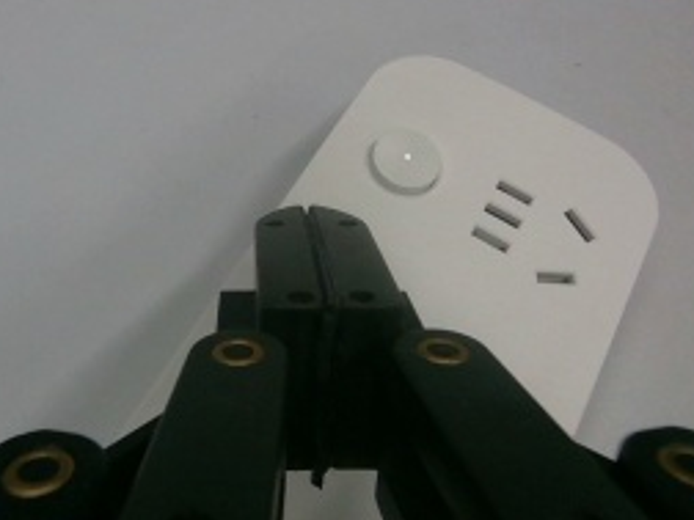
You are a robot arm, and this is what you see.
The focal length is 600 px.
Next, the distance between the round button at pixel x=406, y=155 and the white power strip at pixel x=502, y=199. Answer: 22 mm
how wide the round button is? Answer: 15 mm
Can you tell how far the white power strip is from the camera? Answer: 125 mm
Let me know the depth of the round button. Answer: 125 mm
